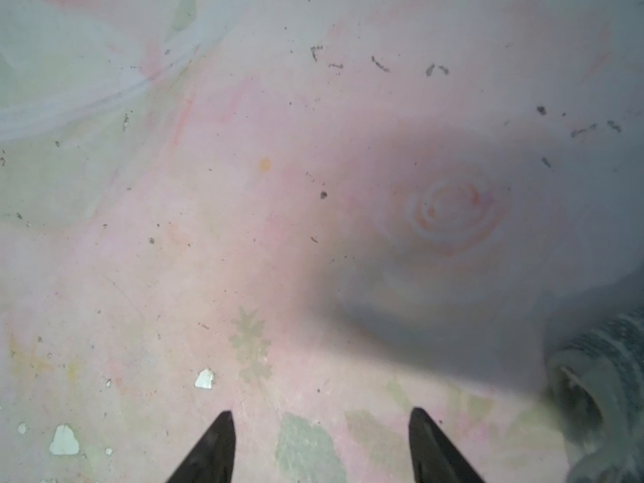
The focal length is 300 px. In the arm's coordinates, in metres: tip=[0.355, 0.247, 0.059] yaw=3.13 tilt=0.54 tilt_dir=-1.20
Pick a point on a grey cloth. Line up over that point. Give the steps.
Grey cloth: at (639, 378)
Where the gripper would land: (332, 367)
Error right in the picture ≈ 0.110 m
Error up in the picture ≈ 0.010 m, after correcting for the viewing angle (in raw pixels, the point is below the landing spot)
Picture right, in the arm's axes = (cos(yaw), sin(yaw)) = (cos(3.13), sin(3.13)) = (-1.000, 0.012)
Picture up, in the arm's axes = (-sin(yaw), cos(yaw)) = (-0.012, -1.000)
Move = error right × picture right + error up × picture up = 0.110 × (-1.000, 0.012) + 0.010 × (-0.012, -1.000) = (-0.110, -0.009) m
New position = tip + move = (0.355, 0.247) + (-0.110, -0.009) = (0.245, 0.238) m
Length of the move = √((-0.110)² + (-0.009)²) = 0.110 m
Lined up before the move (within 0.02 m)? 0.110 ≥ 0.02, so no
